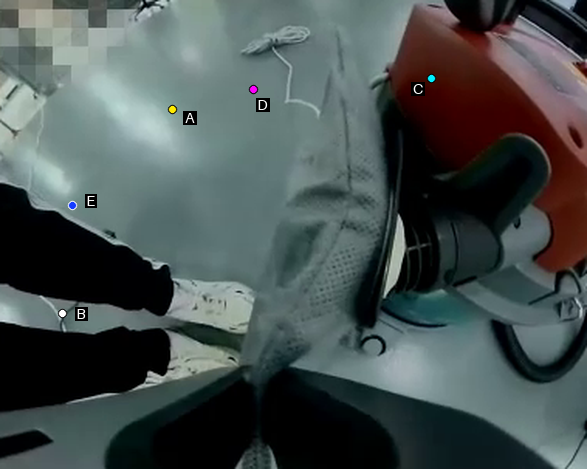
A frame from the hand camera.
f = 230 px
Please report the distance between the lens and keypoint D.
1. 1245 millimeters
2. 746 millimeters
2
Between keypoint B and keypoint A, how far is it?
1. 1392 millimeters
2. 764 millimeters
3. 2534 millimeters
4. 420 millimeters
2
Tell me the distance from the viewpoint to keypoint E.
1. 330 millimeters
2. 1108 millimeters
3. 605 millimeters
3
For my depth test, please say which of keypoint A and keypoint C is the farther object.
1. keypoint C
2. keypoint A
2
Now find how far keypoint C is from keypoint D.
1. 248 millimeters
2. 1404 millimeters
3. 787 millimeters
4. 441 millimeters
3
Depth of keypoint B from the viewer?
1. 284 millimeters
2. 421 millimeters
2
